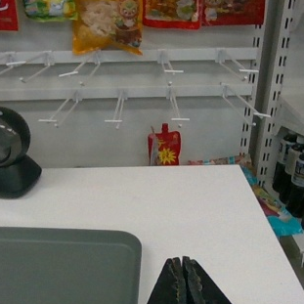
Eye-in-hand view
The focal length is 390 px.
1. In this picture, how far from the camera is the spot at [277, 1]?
1.062 m.
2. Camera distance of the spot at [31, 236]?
0.513 m.
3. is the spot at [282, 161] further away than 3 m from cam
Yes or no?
No.
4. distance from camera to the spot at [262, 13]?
1.000 m.
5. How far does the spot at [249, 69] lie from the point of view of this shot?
1.108 m.
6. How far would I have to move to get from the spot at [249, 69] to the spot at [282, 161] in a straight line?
0.289 m.
